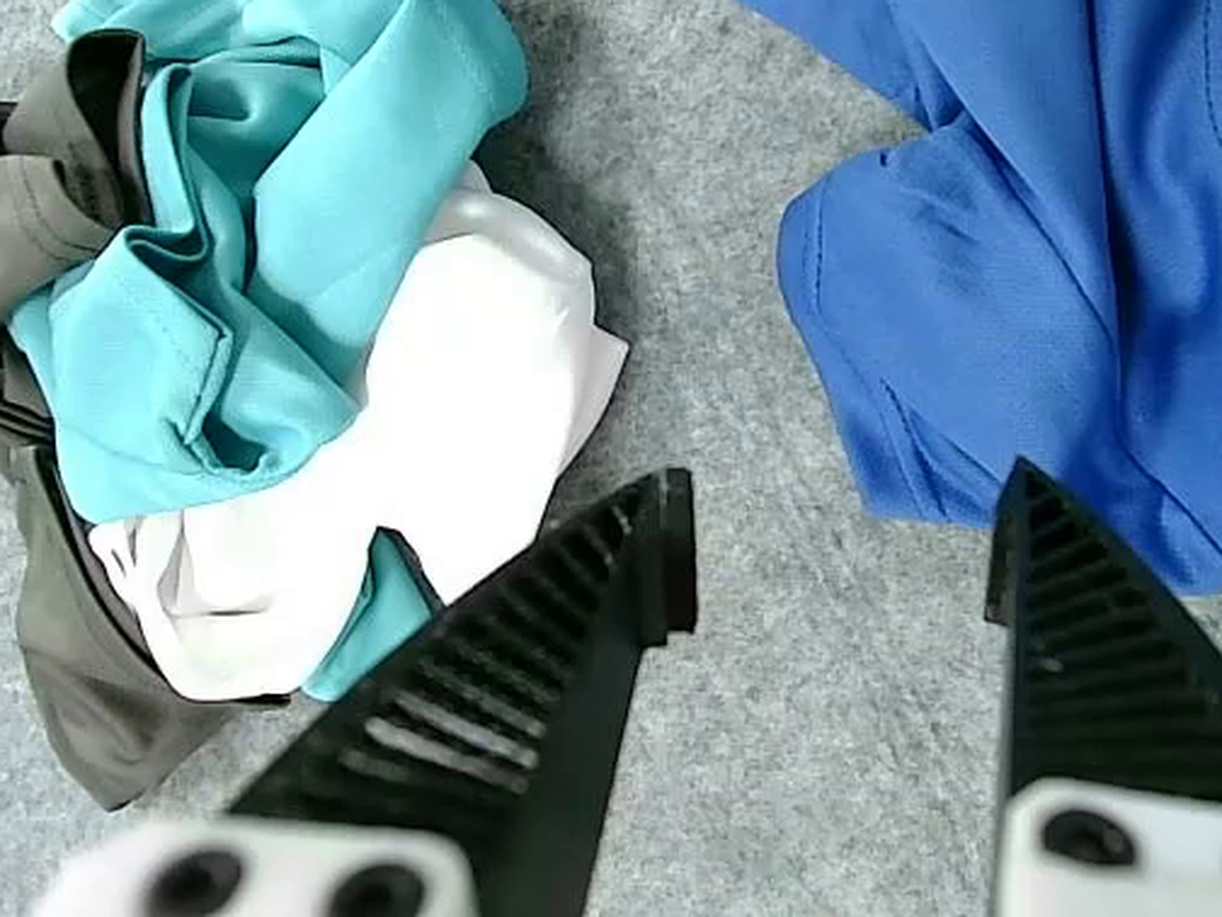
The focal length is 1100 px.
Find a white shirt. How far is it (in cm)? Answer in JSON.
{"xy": [447, 430], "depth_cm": 33.1}
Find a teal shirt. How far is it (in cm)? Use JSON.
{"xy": [280, 166], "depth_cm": 31.6}
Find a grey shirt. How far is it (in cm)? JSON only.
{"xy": [64, 648], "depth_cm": 37.5}
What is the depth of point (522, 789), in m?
0.085
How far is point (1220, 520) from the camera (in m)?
0.250
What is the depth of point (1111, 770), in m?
0.084
